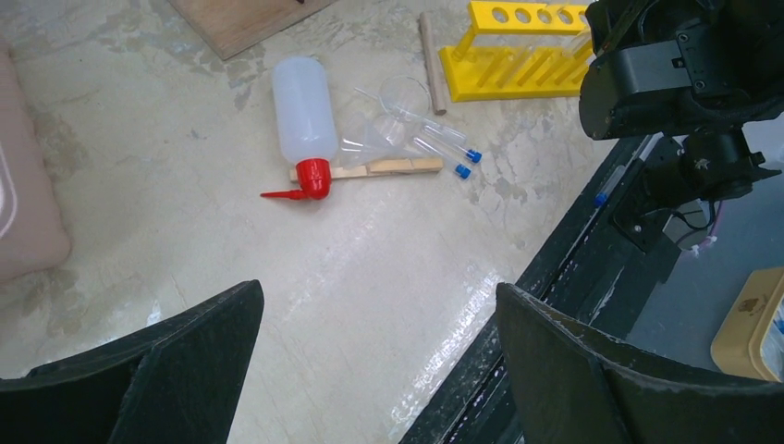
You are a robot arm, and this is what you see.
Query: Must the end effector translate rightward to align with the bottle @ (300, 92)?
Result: no
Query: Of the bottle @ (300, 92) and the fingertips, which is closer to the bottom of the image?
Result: the fingertips
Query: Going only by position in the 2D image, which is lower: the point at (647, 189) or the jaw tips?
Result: the jaw tips
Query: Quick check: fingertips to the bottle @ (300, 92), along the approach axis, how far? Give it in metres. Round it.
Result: 0.29
